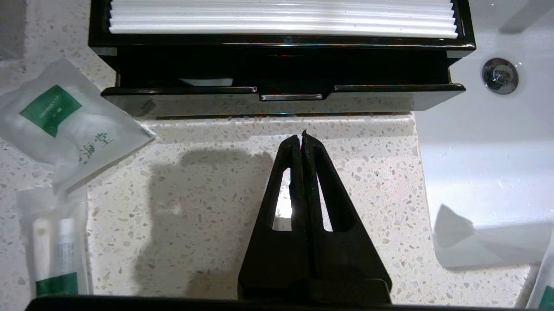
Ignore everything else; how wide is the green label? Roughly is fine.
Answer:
0.03 m.
